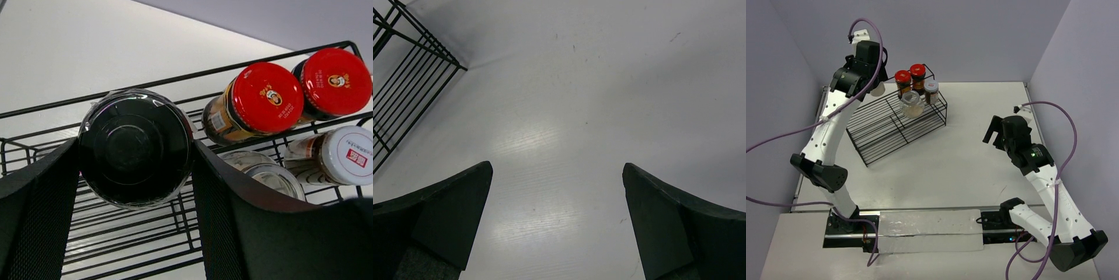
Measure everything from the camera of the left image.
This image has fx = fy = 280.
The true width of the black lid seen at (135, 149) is 0.054 metres.
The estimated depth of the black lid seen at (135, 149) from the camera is 0.131 metres.
